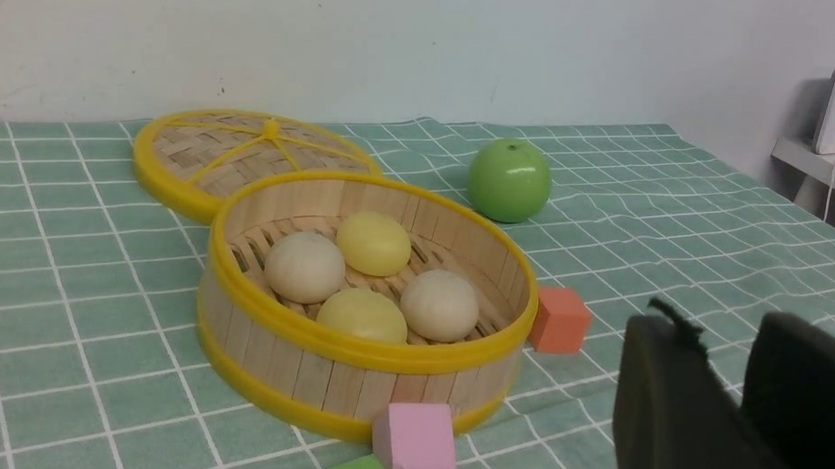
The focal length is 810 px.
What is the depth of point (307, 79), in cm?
87.0
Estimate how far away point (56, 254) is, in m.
0.549
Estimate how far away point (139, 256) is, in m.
0.572
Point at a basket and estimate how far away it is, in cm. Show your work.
Location: (319, 375)
Opposite edges: (210, 266), (520, 352)
Apparent span = √((520 − 210)² + (352 − 266)²) = 322 px
Physical span ≈ 19.6 cm
Depth = focal length × physical span ÷ apparent span = 810 × 19.6 ÷ 322 = 49.3 cm
